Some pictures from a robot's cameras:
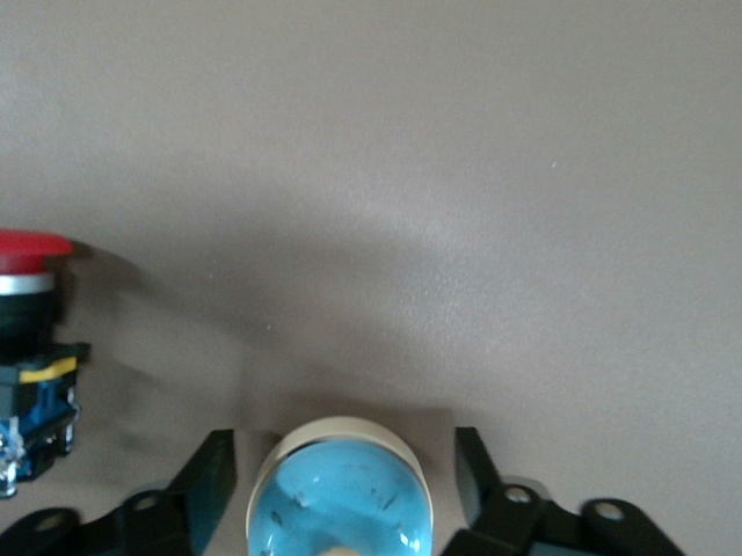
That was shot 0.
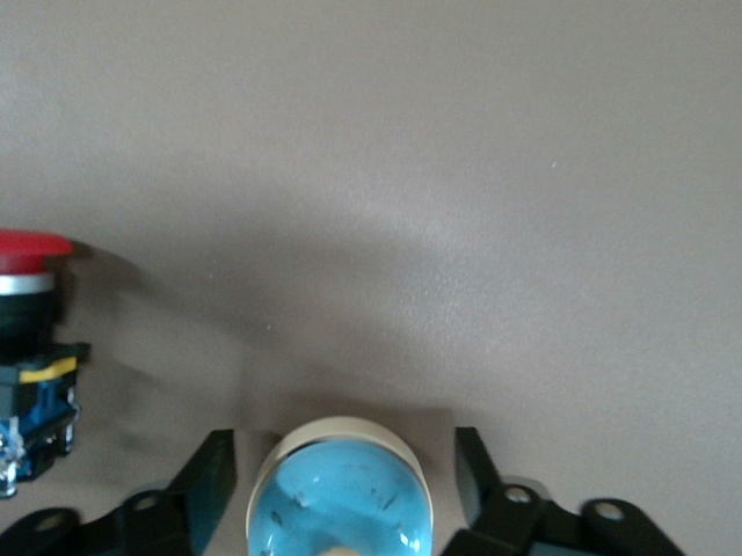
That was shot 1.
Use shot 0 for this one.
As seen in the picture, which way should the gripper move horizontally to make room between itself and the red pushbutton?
Right

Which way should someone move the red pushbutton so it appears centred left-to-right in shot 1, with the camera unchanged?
Right

